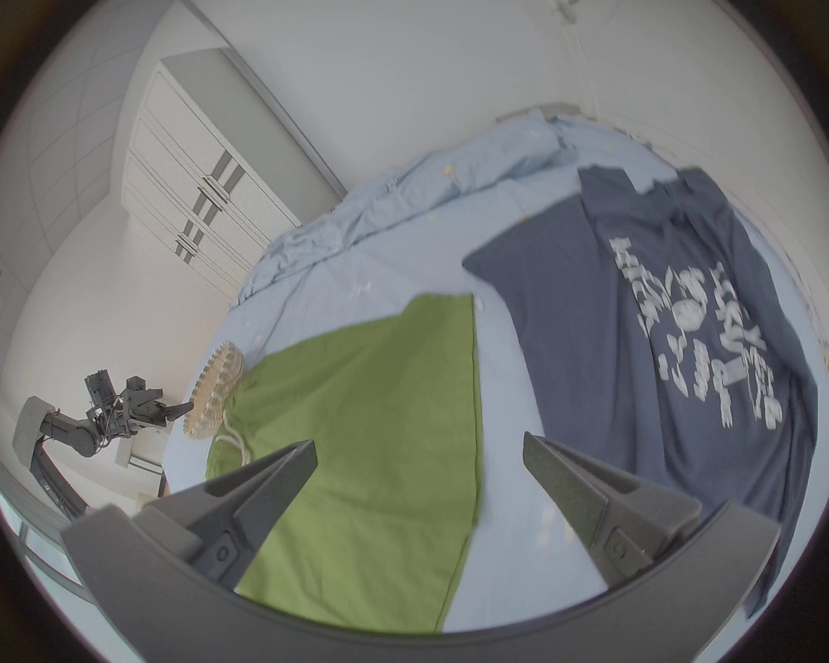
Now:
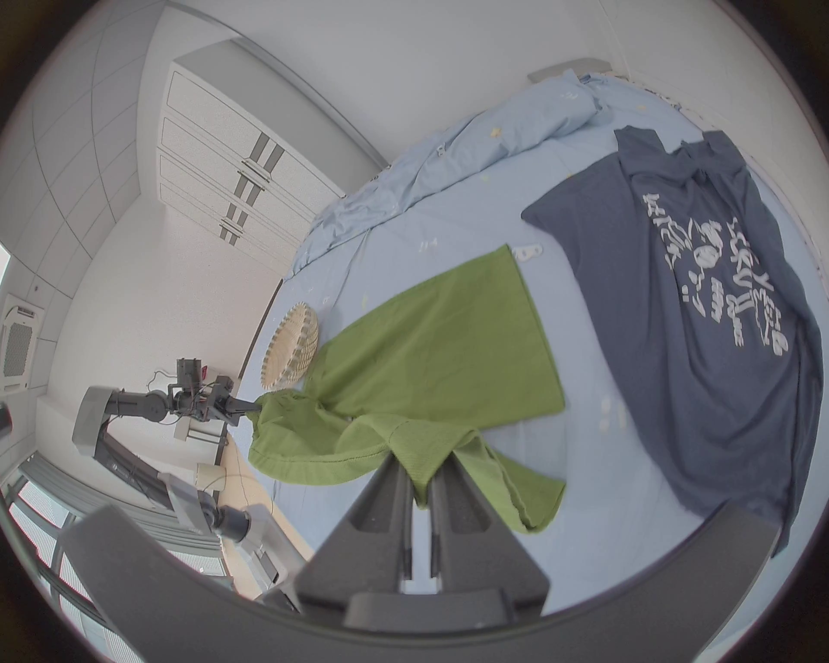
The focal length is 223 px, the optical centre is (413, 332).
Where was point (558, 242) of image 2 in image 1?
[501, 297]
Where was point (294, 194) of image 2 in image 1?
[251, 218]
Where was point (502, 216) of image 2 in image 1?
[442, 261]
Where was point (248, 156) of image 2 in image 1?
[209, 173]
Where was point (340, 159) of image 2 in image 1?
[301, 187]
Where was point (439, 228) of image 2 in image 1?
[376, 270]
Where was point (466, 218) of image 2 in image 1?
[404, 261]
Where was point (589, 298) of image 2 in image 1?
[535, 371]
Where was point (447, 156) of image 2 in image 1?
[397, 192]
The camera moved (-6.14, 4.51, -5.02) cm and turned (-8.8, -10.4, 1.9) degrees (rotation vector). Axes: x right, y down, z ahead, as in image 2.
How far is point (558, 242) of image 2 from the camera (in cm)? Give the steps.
Match in image 1: (501, 297)
Lens distortion: too large to triangulate
Depth ≈ 27.2 cm
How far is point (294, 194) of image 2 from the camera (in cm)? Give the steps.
Match in image 1: (251, 218)
Lens distortion: too large to triangulate
Depth ≈ 126.5 cm
